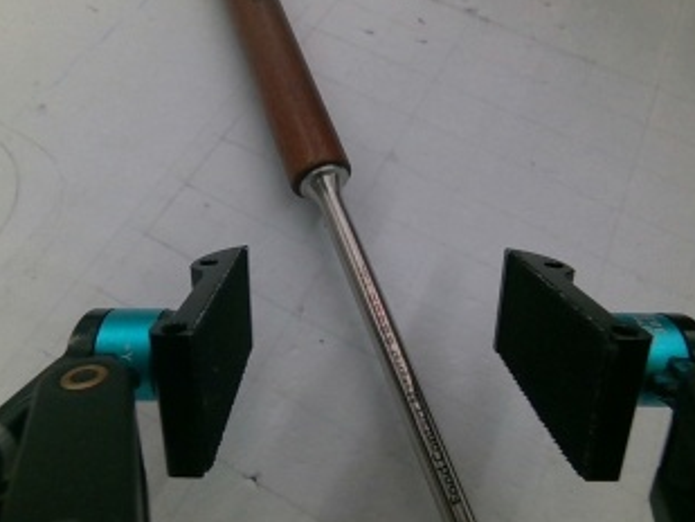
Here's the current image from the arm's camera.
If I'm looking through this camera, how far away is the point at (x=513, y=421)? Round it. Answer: Roughly 12 centimetres from the viewpoint.
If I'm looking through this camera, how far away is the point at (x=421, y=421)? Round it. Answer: Roughly 11 centimetres from the viewpoint.
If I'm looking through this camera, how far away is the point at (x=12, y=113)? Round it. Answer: Roughly 15 centimetres from the viewpoint.
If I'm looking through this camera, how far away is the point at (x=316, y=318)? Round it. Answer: Roughly 13 centimetres from the viewpoint.
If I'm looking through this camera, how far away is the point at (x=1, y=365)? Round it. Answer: Roughly 11 centimetres from the viewpoint.
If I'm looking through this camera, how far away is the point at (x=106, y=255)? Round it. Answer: Roughly 13 centimetres from the viewpoint.
